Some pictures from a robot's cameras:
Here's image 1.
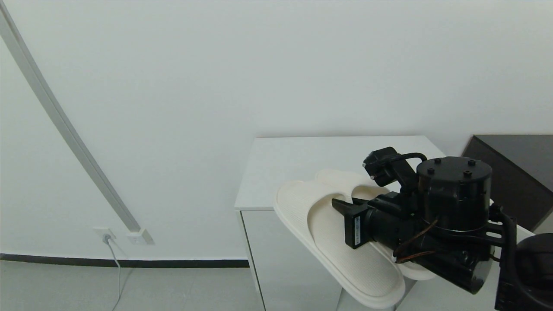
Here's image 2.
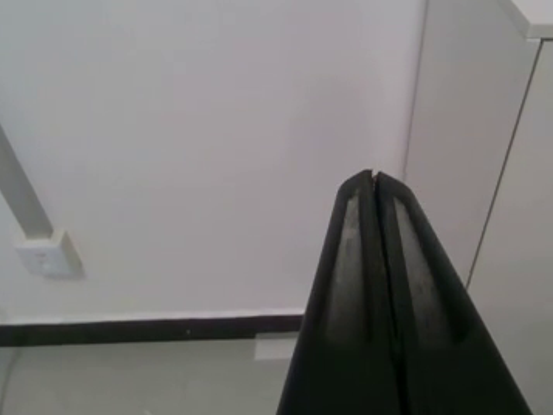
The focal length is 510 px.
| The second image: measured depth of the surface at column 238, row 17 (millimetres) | 662 |
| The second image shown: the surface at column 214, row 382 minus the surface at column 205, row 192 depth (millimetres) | 217 |
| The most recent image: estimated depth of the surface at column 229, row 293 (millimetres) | 1046 |
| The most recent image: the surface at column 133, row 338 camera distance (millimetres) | 1141 |
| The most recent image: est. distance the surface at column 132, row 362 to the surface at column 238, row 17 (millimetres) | 791 |
